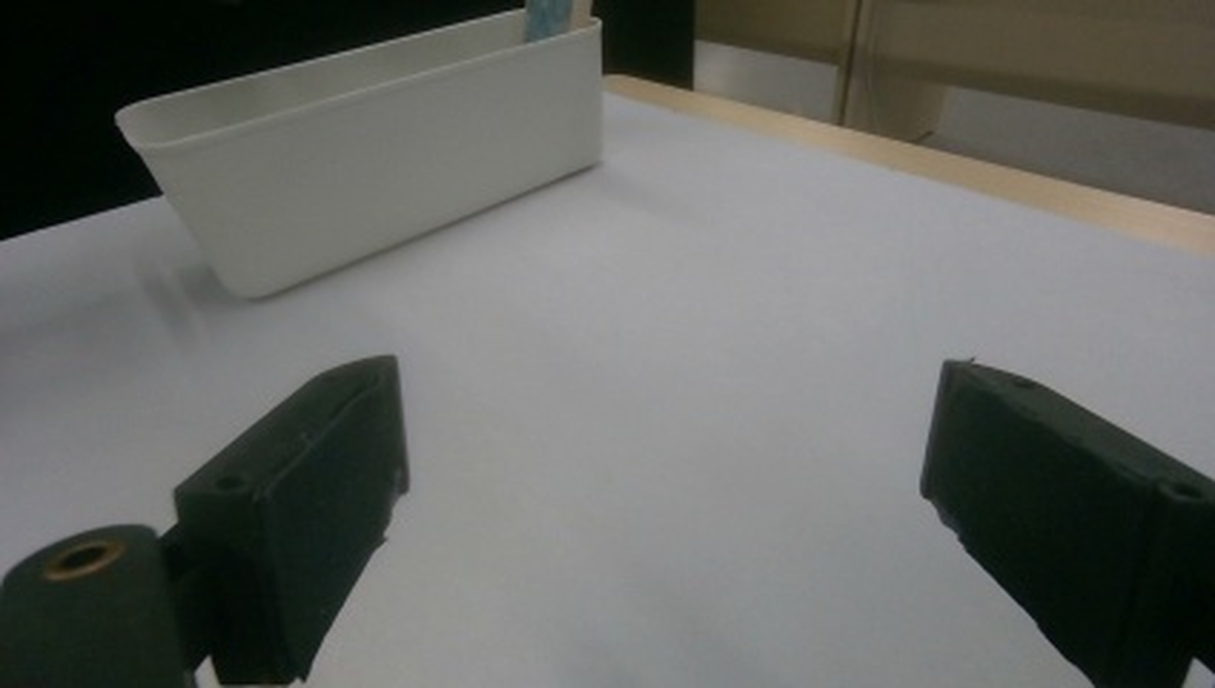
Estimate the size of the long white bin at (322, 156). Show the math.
Real span ≈ 25.7 cm
Edge pixels: (173, 205), (599, 101)
Apparent span = sqrt((599 - 173)^2 + (205 - 101)^2) = 439 px
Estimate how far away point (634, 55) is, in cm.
128.8
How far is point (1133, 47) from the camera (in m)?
1.235
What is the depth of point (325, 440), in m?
0.069
